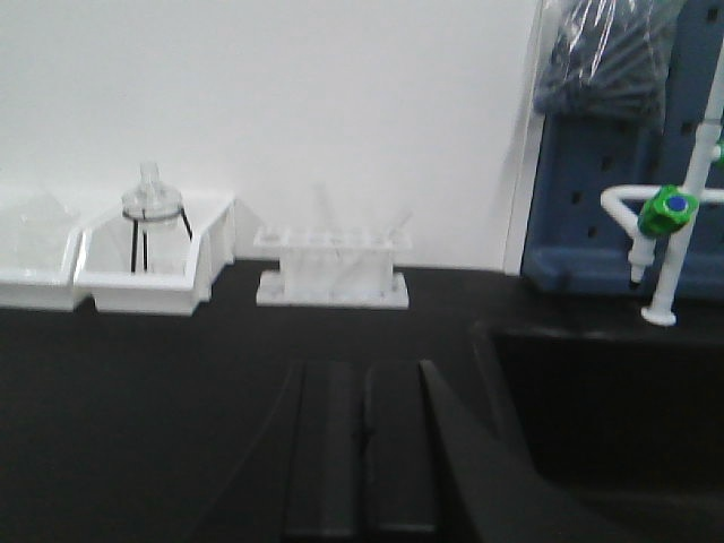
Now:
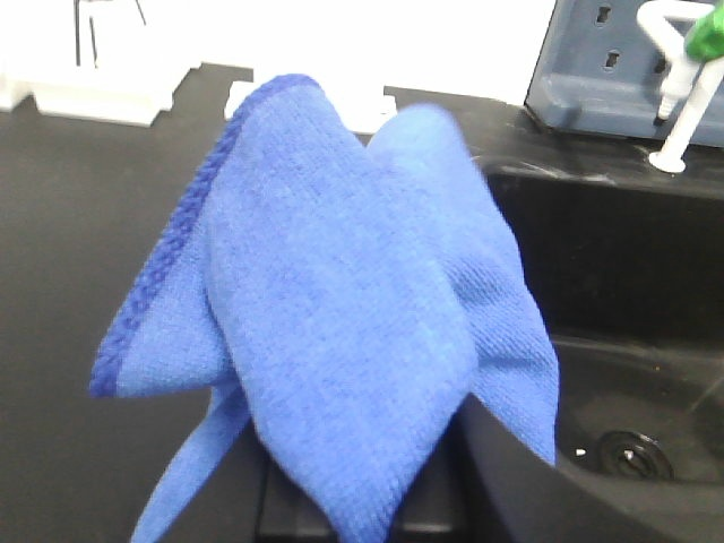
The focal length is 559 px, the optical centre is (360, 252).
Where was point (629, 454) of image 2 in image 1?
out of view
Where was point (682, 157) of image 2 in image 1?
[672, 310]
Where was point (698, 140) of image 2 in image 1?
[683, 295]
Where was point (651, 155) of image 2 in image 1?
[642, 310]
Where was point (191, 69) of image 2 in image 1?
[226, 265]
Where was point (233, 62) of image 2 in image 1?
[262, 256]
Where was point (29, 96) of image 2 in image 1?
[89, 298]
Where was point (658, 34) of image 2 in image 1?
[618, 215]
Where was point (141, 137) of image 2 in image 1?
[184, 325]
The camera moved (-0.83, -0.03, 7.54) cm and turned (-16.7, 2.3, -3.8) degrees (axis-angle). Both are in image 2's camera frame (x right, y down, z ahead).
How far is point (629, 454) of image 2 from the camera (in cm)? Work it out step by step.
Same point in image 1: out of view, so can't triangulate
Estimated depth ≈ 72.3 cm
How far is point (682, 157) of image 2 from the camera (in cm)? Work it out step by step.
Same point in image 1: (672, 310)
Lens distortion: small
Corrected for the turn = (672, 310) rotated by (16.7, -2.3, 3.8) degrees = (646, 166)
Parallax in x = 646 - 682 = -36 px
Pixels from centre = 646 - 360 = 286 px
Depth = (focal length · move right - pixels from centre · move ahead) / parallax = (559 · (-0.83) - 286 · 7.54) / (-36) = (-463.97 - 2156.44) / (-36) = -2620.41 / (-36) = 72.8 cm
